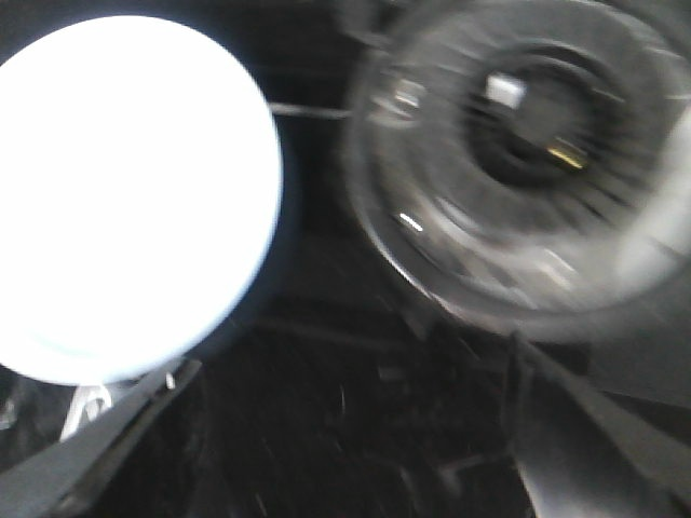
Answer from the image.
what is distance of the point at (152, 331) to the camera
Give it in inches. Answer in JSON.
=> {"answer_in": 10.1}
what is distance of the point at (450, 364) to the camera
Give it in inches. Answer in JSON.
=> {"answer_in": 9.5}
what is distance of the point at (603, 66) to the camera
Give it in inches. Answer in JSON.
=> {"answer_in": 9.1}
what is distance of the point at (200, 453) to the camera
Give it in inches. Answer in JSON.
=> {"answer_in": 4.5}
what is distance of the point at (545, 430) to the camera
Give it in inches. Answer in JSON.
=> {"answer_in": 3.7}
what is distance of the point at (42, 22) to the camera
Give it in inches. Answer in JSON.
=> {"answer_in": 12.5}
